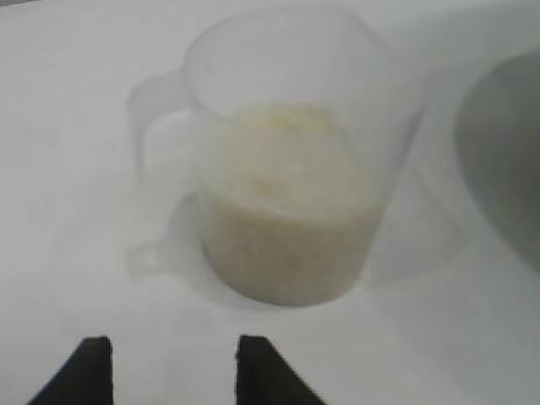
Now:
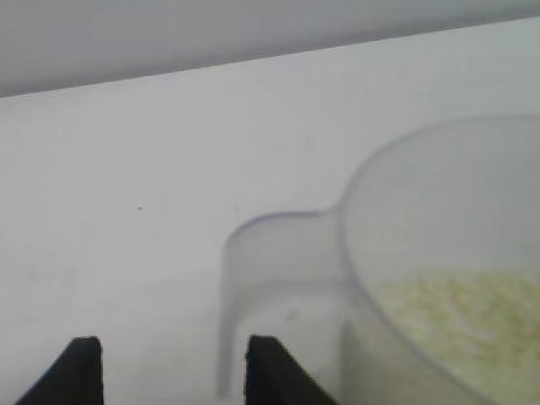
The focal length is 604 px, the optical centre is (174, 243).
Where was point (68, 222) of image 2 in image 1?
[44, 101]
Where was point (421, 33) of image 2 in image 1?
out of view
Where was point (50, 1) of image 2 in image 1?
out of view
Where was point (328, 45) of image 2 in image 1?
out of view
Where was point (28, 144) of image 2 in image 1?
[10, 48]
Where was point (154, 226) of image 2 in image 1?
[105, 102]
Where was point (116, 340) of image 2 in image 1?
[81, 169]
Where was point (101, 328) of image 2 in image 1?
[71, 163]
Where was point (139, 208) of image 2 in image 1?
[95, 91]
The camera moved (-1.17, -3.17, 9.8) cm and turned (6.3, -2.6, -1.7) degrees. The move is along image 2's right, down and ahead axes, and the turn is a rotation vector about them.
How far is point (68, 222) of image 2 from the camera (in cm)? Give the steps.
Same point in image 1: (44, 101)
Lens distortion: small
With the camera's turn undone = (44, 101) rotated by (-6.3, 2.6, 1.7) degrees = (78, 167)
Parallax in y = 167 - 222 = -55 px
Pixels from centre = 167 - 243 = -76 px
Depth = (focal length * move down - pixels from centre * move ahead) / parallax = (604 * (-3.17) - (-76) * 9.8) / (-55) = (-1914.68 - (-744.8)) / (-55) = -1169.88 / (-55) = 21.3 cm
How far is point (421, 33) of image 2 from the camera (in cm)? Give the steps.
Same point in image 1: out of view, so can't triangulate
Depth: about 33.4 cm
